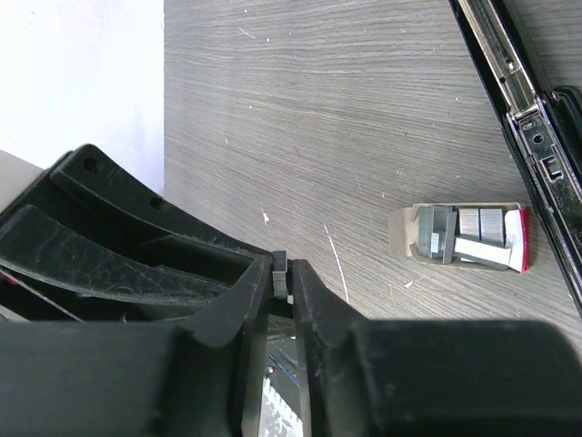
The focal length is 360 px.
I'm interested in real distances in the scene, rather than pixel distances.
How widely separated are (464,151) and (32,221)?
0.23 metres

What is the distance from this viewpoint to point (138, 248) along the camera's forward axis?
0.548ft

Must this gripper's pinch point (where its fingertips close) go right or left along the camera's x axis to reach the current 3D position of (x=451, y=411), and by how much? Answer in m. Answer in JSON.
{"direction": "right", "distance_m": 0.016}

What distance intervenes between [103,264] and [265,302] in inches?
2.59

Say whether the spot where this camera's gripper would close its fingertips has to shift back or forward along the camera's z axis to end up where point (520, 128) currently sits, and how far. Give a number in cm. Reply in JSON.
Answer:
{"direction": "forward", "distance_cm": 2.7}

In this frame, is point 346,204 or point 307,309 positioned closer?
point 307,309

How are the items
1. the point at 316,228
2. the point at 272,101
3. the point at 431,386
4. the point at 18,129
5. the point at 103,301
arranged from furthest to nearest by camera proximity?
1. the point at 18,129
2. the point at 272,101
3. the point at 316,228
4. the point at 103,301
5. the point at 431,386

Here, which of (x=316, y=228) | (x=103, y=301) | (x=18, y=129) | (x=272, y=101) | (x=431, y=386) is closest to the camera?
(x=431, y=386)

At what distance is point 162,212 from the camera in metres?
0.16

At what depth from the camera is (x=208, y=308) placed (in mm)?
92

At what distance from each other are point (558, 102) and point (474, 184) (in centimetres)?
6.6

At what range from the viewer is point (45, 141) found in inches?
22.45

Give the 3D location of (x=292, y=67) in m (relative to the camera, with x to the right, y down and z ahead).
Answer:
(0.006, -0.149, 0.343)

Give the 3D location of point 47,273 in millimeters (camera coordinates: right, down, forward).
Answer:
(-84, 18, 125)

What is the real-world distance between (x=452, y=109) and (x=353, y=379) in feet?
0.76

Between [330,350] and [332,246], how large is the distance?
0.961 feet

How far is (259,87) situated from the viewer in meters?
0.39

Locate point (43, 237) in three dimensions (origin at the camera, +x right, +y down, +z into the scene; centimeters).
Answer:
(-8.9, 0.5, 12.9)

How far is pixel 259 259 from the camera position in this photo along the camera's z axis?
142 mm

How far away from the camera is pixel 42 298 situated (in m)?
0.13

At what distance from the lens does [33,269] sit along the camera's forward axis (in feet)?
0.40

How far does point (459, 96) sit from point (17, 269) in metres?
0.25

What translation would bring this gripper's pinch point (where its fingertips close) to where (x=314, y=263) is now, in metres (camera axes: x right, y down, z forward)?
(0.030, 0.023, 0.208)

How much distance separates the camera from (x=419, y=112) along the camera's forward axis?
9.74 inches

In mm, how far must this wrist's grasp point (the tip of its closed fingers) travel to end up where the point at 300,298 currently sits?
50

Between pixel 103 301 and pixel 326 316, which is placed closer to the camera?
pixel 326 316

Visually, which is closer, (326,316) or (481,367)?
(481,367)
